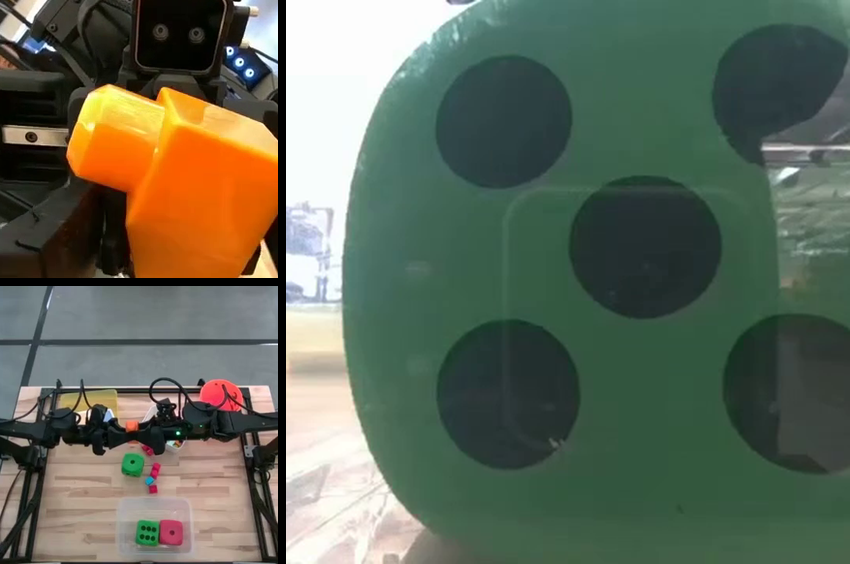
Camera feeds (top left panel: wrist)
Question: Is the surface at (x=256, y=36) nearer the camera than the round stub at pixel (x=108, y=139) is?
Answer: no

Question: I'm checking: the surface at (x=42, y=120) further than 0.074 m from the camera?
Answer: yes

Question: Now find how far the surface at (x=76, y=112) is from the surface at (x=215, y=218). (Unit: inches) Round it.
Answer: 3 in

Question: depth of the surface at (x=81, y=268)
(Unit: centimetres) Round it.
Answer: 8 cm

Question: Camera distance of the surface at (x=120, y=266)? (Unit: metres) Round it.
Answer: 0.10 m

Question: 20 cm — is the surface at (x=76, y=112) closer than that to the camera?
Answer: yes

